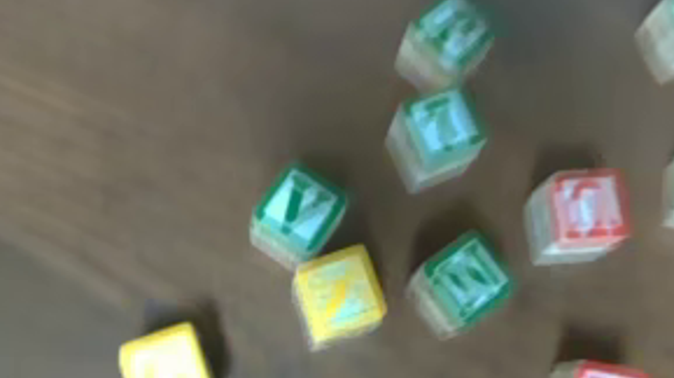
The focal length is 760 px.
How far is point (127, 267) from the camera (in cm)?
33.5
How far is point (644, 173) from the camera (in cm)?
35.8
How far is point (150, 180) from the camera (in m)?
0.34
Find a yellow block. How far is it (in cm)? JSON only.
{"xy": [337, 288], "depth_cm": 30.8}
